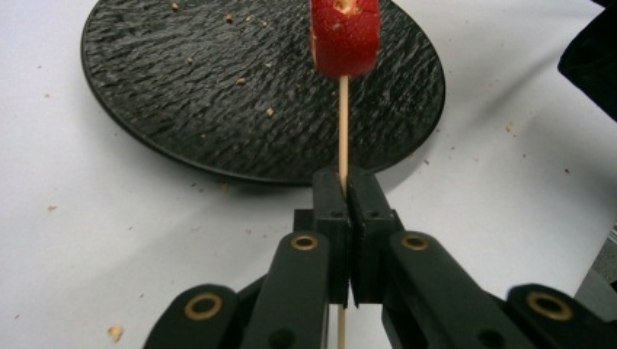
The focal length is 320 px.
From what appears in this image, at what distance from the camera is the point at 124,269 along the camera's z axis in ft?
0.413

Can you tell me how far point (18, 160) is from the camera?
0.143 meters

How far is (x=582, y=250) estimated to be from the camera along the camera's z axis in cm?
16.9

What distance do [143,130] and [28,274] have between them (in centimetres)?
6.9

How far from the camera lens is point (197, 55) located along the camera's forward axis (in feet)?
0.605

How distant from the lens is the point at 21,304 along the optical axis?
0.114m

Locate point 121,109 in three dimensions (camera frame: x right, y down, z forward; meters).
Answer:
(-0.084, -0.029, 0.141)

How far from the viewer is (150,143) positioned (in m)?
0.132

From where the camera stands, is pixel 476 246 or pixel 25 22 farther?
pixel 25 22

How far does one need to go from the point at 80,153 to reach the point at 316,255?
141 millimetres

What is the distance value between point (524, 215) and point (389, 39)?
14.2 cm

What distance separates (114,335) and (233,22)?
0.616ft

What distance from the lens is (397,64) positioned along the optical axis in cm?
20.7

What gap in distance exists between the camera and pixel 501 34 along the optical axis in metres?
0.289

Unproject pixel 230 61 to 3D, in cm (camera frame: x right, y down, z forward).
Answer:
(-4.7, -6.8, 18.9)

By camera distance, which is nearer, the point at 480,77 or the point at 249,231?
the point at 249,231

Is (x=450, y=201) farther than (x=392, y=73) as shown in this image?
No
